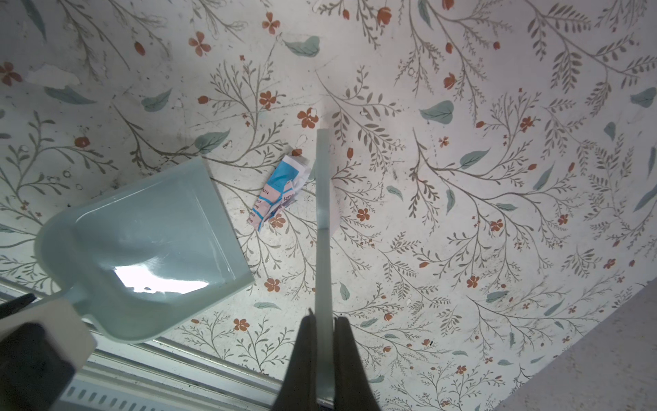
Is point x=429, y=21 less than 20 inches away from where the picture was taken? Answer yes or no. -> yes
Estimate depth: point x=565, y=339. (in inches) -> 14.5 inches
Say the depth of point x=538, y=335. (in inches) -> 14.0 inches
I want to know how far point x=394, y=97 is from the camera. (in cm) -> 20.3 centimeters
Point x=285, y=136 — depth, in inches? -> 8.0 inches
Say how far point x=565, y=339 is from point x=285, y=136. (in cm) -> 51.9 centimeters
